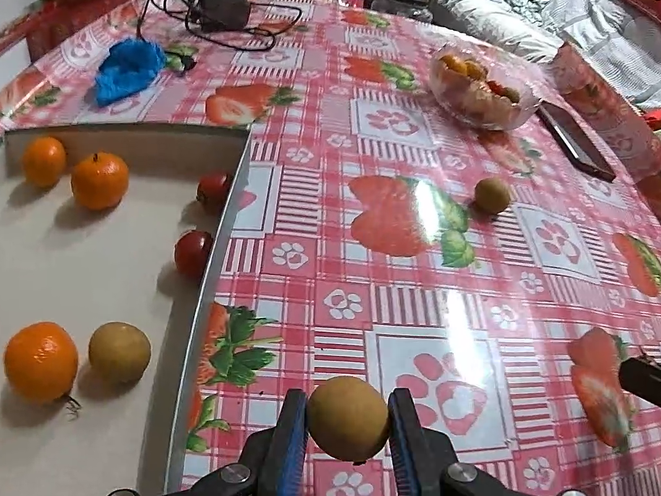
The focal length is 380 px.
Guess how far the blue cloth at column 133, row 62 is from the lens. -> 27.9 centimeters
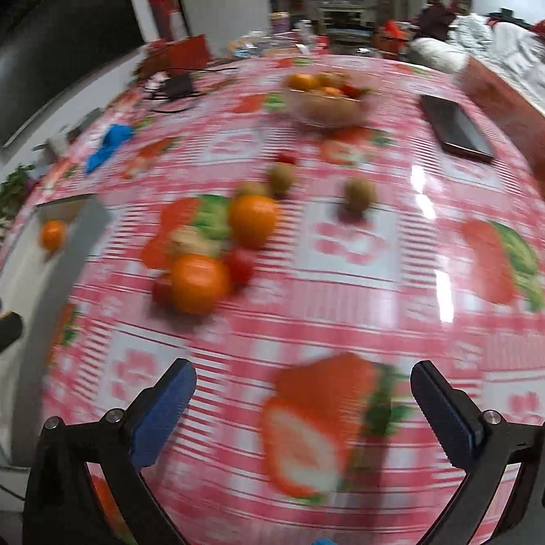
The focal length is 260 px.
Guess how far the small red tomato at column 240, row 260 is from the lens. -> 14.6 centimeters
